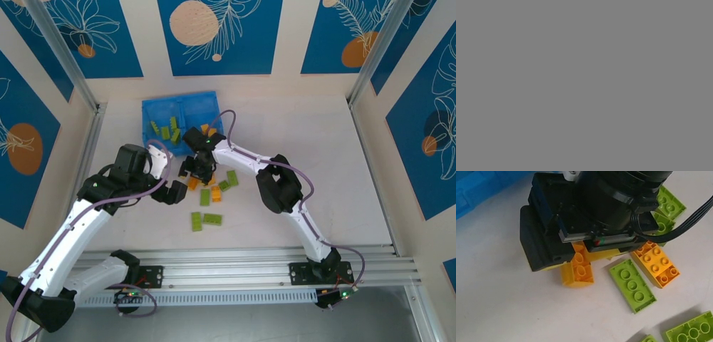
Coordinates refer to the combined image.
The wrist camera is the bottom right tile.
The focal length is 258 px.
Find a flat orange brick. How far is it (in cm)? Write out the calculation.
Location: (655, 263)
Opposite edges: (643, 273), (666, 255)
Size in pixels = √((666 - 643)² + (273 - 255)²) = 29 px
Actual size ≈ 3.6 cm
Depth = focal length × actual size / size in pixels = 258 × 3.6 / 29 = 32.0 cm
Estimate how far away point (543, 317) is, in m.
0.303
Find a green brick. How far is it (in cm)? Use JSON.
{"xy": [633, 284], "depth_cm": 31.8}
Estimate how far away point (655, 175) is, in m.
0.168
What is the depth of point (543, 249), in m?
0.214
